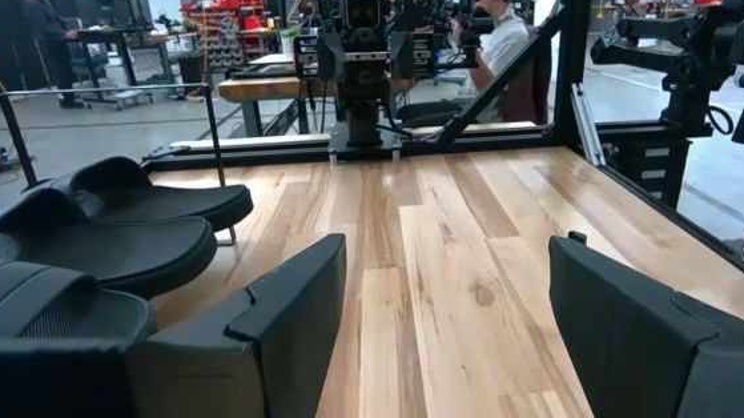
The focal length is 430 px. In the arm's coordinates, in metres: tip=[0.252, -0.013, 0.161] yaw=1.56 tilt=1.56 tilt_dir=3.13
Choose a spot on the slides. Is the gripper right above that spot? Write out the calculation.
Slides: pixel (120, 226)
Spot straight below the gripper: below the picture
Offset right in the picture ≈ -0.277 m
Offset up in the picture ≈ 0.242 m
Picture right, in the arm's axes = (cos(yaw), sin(yaw)) = (cos(1.56), sin(1.56)) = (0.011, 1.000)
Picture up, in the arm's axes = (-sin(yaw), cos(yaw)) = (-1.000, 0.011)
Move = offset right · picture right + offset up · picture up = -0.277 · (0.011, 1.000) + 0.242 · (-1.000, 0.011) = (-0.245, -0.274) m
Target = tip + move = (0.252, -0.013) + (-0.245, -0.274) = (0.007, -0.287) m
Length of the move = √((-0.245)² + (-0.274)²) = 0.368 m
Lined up (within 0.02 m)? 0.368 ≥ 0.02, so no
